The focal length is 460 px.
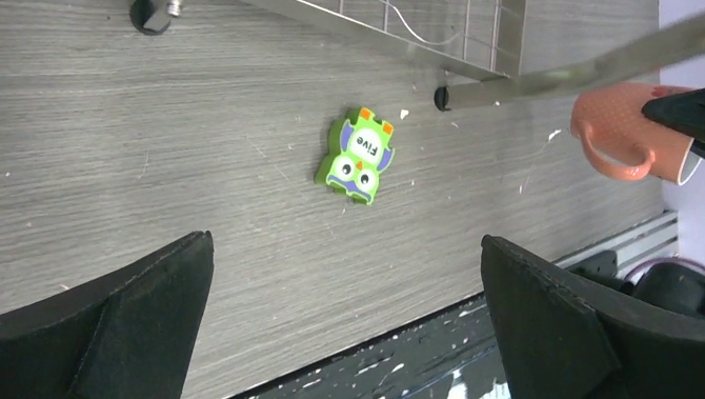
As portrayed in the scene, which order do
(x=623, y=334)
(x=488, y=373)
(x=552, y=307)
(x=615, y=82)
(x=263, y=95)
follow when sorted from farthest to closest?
(x=488, y=373), (x=263, y=95), (x=615, y=82), (x=552, y=307), (x=623, y=334)

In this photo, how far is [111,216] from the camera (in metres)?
0.282

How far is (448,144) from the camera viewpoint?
441 millimetres

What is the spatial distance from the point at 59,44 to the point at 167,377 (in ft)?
0.766

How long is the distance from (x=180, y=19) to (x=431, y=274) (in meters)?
0.305

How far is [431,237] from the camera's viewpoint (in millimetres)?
436

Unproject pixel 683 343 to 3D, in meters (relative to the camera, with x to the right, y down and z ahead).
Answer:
(0.043, 0.019, 0.059)

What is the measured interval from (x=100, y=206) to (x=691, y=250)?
0.842m

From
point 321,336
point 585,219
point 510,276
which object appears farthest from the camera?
point 585,219

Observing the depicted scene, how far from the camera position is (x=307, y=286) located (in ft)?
1.195

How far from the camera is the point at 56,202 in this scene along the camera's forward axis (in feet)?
0.871

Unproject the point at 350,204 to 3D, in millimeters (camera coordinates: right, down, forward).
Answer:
(-1, 4, 382)

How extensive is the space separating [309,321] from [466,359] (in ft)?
0.650

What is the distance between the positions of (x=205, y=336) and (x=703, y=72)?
0.765 metres

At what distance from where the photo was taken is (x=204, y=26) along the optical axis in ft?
1.000

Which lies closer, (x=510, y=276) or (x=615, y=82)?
(x=510, y=276)

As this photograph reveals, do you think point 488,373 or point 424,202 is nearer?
point 424,202

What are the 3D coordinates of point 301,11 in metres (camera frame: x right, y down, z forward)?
(-0.031, -0.114, 0.272)

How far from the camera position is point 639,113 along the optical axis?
1.236 ft

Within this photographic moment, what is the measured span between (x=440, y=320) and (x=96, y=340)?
1.316 ft

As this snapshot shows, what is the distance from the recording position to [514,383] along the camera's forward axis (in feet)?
0.395

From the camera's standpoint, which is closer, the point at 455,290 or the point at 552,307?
the point at 552,307

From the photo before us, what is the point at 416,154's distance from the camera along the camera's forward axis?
1.369ft
